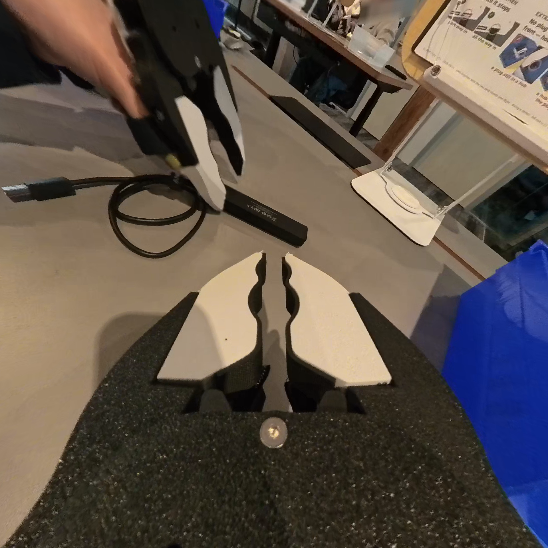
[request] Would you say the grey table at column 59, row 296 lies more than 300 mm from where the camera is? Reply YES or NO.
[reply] NO
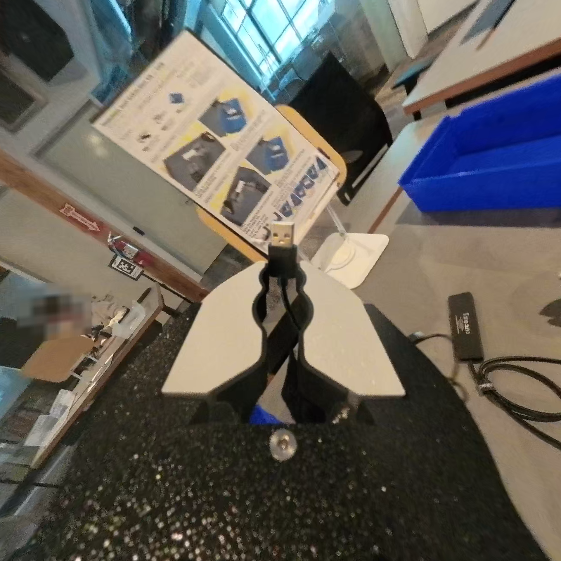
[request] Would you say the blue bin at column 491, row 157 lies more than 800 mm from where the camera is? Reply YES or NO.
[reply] NO
